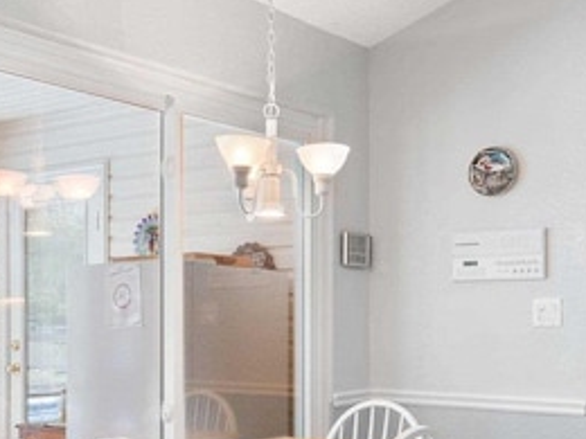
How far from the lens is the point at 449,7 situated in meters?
4.31

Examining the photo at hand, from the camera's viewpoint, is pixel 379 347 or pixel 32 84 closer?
pixel 32 84

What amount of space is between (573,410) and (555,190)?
88 centimetres

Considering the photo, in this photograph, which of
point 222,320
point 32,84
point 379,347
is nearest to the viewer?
point 32,84

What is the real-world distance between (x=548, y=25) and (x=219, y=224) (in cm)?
157

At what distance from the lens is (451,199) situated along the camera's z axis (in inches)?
166

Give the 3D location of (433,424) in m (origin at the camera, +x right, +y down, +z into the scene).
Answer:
(0.61, 0.90, 4.18)

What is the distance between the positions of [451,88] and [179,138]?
1.36 meters

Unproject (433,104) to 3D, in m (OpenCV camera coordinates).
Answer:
(0.61, -0.49, 4.31)

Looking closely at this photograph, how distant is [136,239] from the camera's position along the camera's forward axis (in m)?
3.39

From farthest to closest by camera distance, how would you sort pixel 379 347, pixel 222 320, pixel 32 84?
pixel 379 347, pixel 222 320, pixel 32 84

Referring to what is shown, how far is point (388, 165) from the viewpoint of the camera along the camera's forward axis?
14.5 ft

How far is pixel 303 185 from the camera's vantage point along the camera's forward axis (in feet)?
13.6

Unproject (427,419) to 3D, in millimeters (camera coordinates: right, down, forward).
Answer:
(588, 882, 4201)

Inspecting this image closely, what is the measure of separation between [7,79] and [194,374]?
1.28 m

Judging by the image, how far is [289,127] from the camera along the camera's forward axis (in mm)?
4046

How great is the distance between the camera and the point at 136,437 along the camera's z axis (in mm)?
3335

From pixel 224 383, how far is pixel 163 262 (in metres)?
0.58

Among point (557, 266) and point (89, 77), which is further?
point (557, 266)

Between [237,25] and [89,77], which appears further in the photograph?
[237,25]

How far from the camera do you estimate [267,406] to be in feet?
12.8

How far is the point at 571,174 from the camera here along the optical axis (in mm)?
3922

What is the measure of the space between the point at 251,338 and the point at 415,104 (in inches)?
51.9
